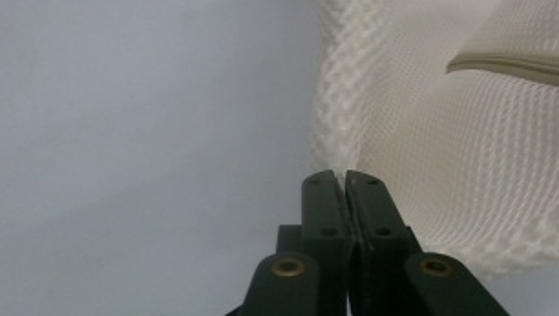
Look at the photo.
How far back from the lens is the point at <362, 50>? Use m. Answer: 0.140
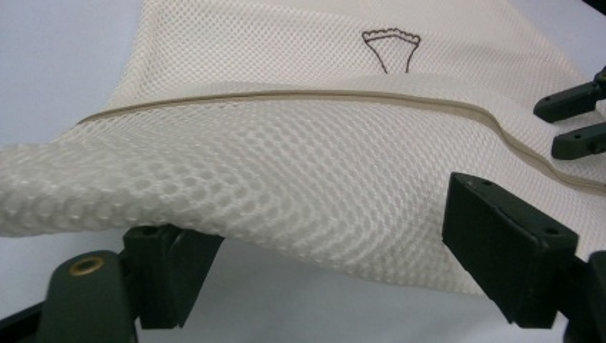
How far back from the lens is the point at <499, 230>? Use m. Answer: 0.076
